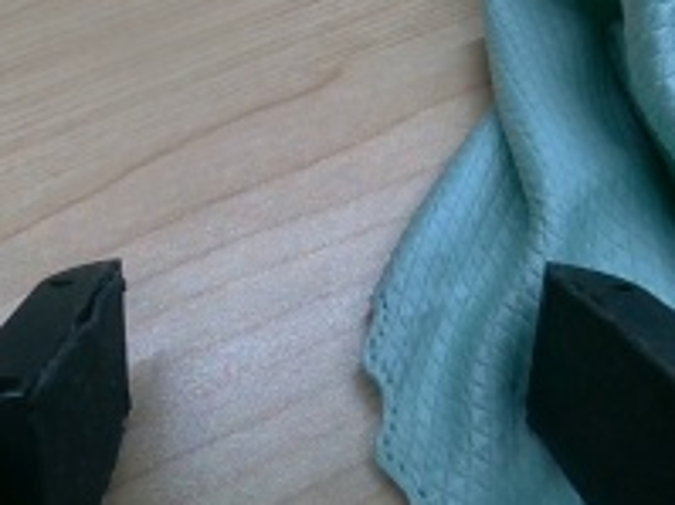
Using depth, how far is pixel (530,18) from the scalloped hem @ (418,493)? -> 8.0 centimeters
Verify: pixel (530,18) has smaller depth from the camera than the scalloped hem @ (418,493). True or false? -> false
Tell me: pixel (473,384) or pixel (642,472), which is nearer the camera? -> pixel (642,472)
